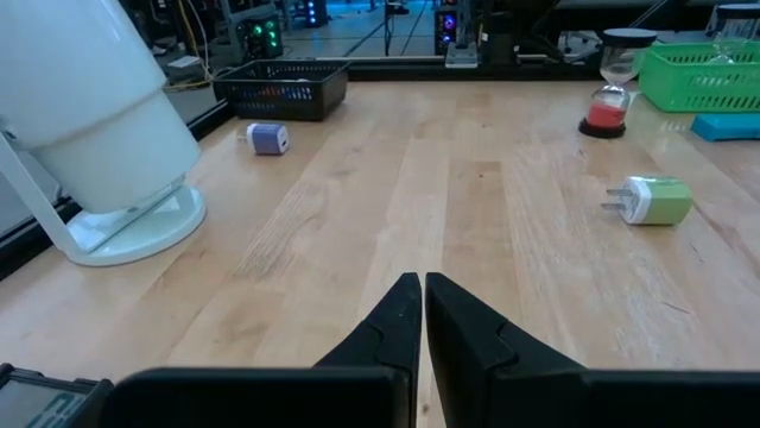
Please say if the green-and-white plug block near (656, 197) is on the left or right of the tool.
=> right
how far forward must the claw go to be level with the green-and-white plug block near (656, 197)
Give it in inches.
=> 5.8 in
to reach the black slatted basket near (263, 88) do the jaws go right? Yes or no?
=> no
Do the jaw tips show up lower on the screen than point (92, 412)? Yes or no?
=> no
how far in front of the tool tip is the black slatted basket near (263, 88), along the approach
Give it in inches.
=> 15.9 in
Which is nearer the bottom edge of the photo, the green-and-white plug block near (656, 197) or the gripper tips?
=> the gripper tips
